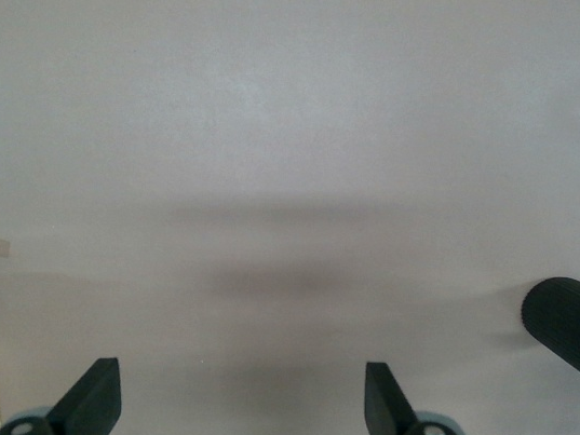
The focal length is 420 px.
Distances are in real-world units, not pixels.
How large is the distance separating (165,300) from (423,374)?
36.4cm

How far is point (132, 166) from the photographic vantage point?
0.507 meters

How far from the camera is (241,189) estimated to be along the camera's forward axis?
52.0 centimetres

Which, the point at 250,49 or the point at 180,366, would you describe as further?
the point at 180,366

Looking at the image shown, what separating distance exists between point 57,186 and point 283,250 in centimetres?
29.3

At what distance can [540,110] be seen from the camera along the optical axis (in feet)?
1.724

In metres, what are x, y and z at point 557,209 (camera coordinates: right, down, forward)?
(0.346, -0.010, 0.549)

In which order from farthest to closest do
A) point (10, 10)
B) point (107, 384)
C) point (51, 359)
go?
point (51, 359) > point (10, 10) > point (107, 384)

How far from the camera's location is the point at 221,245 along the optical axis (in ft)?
1.741

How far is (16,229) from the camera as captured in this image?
0.512 metres

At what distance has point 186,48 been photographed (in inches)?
19.20

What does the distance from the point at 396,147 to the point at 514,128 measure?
0.489ft

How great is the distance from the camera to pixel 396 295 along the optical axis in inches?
21.91

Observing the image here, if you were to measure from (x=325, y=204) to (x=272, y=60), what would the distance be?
0.185 meters

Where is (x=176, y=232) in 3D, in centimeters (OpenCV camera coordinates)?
(-14.4, 1.9, 52.4)

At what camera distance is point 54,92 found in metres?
0.487

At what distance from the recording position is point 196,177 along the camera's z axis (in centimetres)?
51.4

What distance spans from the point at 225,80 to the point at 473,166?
0.326m

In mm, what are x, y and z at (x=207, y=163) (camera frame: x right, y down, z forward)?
(-101, -66, 512)

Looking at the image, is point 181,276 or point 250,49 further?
point 181,276

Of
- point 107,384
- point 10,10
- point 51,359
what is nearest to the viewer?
point 107,384

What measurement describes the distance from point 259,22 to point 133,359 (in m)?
0.460

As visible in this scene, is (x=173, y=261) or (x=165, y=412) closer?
(x=173, y=261)
